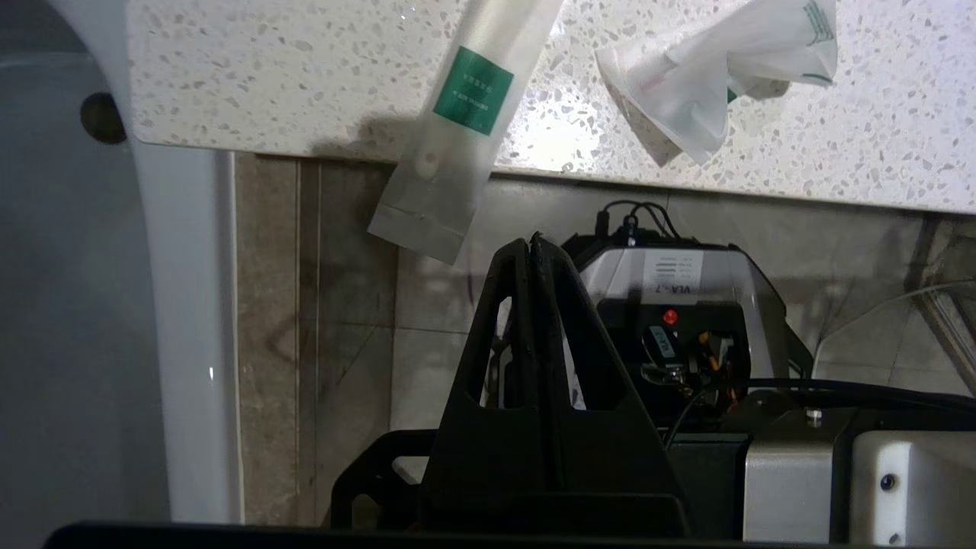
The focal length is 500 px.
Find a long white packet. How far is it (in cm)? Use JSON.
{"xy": [431, 195], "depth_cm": 21.8}
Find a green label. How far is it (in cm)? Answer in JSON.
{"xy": [479, 81], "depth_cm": 20.6}
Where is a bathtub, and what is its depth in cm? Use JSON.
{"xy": [120, 361], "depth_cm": 85.3}
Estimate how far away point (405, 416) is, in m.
1.142
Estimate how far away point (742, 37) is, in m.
0.198
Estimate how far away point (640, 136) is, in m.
0.219
